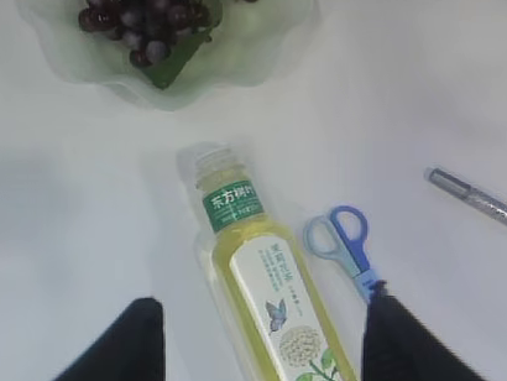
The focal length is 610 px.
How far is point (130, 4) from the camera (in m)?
0.478
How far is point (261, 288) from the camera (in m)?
0.417
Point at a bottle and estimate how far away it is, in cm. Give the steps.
Pixel: (309, 380)
Edges: (230, 302), (306, 269)
Size in pixels = √((306 − 230)² + (302 − 269)²) = 83 px
True size ≈ 5.8 cm
Distance = focal length × true size ÷ size in pixels = 610 × 5.8 ÷ 83 = 42.6 cm
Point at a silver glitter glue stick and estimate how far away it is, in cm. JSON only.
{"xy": [489, 205], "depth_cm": 50.2}
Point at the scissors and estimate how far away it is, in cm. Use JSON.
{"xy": [348, 252], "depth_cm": 48.5}
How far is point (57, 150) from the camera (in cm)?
49.2
